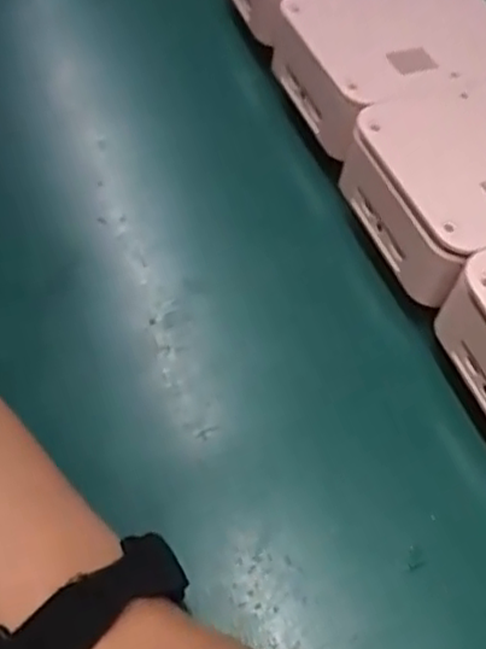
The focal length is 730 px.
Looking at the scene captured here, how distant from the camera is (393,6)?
414 mm

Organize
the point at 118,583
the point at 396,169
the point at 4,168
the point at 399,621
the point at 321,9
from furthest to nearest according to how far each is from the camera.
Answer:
the point at 4,168 > the point at 321,9 > the point at 396,169 > the point at 399,621 > the point at 118,583

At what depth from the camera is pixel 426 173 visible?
0.336 metres

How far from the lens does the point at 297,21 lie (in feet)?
1.316

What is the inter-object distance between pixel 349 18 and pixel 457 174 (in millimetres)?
125

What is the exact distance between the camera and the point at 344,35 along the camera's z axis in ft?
1.290

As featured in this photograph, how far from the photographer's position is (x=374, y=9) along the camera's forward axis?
0.411 m

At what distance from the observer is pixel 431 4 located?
418 mm

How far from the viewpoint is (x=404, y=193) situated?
331 millimetres

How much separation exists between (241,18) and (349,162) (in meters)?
0.143

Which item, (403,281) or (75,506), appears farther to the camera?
(403,281)

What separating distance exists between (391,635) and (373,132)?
22.6 centimetres

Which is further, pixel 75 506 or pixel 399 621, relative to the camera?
pixel 399 621

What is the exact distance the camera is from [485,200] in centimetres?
33.4

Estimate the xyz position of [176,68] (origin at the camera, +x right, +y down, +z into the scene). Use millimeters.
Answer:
(-44, -170, 486)

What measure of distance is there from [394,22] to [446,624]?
31.3cm

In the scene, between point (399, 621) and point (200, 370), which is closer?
point (399, 621)

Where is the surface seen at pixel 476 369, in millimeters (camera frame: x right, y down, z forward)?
(104, 20, 321)

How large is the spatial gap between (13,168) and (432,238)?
0.463 m

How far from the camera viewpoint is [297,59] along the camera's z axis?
0.405 metres

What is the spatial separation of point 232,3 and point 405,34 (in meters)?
0.129

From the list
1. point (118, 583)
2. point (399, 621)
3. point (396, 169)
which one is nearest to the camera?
point (118, 583)

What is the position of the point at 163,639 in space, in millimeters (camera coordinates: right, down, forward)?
(-24, 97, 230)
